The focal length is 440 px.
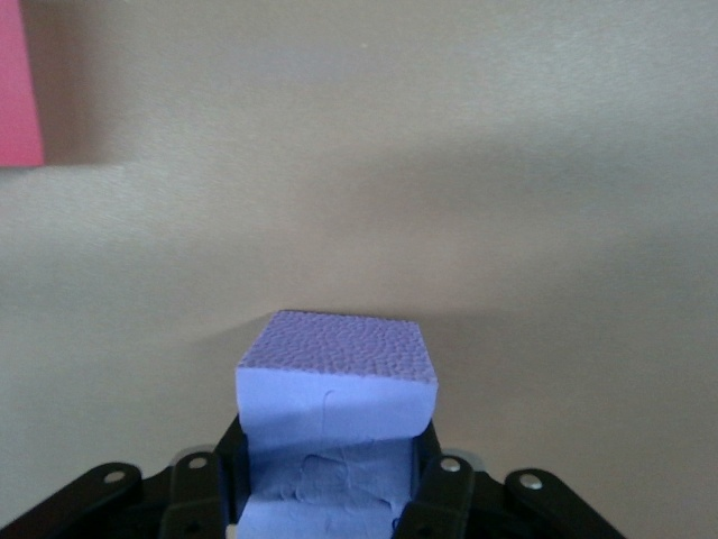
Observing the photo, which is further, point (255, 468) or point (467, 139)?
point (467, 139)

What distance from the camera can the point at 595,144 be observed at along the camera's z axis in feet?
0.564

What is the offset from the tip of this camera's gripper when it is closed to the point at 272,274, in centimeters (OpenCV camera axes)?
(-2.7, -6.2, 1.6)

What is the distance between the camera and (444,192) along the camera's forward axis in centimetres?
17.5

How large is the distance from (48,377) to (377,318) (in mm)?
146

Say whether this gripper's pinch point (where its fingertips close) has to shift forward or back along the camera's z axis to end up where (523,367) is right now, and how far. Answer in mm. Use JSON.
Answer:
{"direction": "forward", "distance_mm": 29}

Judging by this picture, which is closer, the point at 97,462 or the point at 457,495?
the point at 457,495

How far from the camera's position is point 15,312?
0.182 meters

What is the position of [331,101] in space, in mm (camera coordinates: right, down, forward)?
(-12, -66, 166)

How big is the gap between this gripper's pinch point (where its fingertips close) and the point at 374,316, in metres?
0.052

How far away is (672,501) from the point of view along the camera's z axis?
21.1 cm

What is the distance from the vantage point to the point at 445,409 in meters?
0.197

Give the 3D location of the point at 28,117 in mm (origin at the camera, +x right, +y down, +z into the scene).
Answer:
(-125, -59, 161)

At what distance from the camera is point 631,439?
203 mm

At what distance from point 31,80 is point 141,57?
0.042 metres

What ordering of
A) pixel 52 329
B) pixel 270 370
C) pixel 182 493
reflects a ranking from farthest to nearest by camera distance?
pixel 52 329
pixel 270 370
pixel 182 493

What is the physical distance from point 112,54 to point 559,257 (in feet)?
0.630

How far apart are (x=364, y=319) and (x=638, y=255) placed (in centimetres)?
11.9

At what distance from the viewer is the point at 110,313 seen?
0.600 feet

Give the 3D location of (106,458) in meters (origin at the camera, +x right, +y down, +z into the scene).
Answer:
(-0.118, 0.085, 0.198)

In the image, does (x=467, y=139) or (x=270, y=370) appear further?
(x=467, y=139)

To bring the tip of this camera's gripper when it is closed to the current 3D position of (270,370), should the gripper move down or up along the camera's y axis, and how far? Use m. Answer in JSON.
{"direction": "up", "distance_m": 0.035}

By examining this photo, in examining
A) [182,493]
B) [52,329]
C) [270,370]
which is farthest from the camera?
[52,329]

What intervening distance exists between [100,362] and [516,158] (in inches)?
7.68

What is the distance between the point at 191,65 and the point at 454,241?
122 mm

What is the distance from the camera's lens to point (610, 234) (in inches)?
7.10

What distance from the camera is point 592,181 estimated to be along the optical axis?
17.5 centimetres
